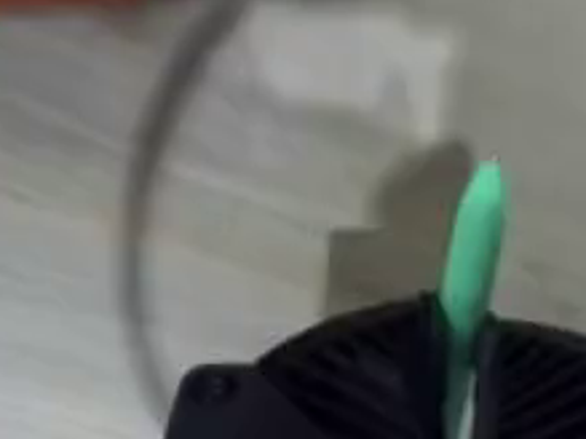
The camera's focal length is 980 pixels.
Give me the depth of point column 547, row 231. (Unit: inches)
9.7
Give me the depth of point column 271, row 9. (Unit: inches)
9.5
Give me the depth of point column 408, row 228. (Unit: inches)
9.9
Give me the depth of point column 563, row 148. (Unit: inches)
9.5
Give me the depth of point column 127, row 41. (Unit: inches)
9.8
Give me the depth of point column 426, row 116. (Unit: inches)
9.6
